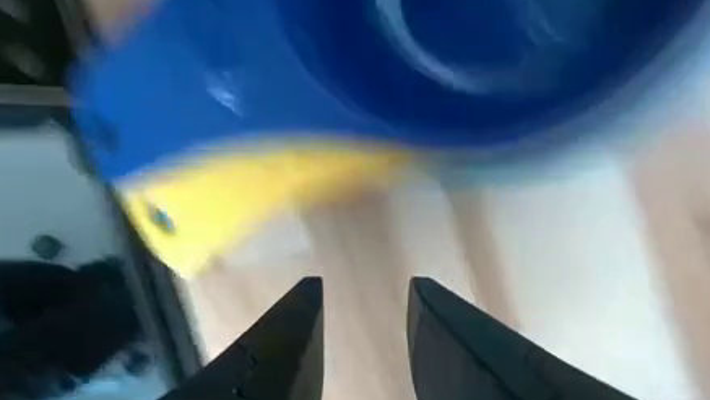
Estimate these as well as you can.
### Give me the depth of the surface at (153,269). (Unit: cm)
18.2 cm.

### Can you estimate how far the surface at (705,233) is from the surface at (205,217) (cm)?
11.6 cm.

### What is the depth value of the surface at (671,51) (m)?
0.126 m.

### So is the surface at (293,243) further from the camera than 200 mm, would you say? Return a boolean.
False

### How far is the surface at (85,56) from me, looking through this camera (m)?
0.167 m.

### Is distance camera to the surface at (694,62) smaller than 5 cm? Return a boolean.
False

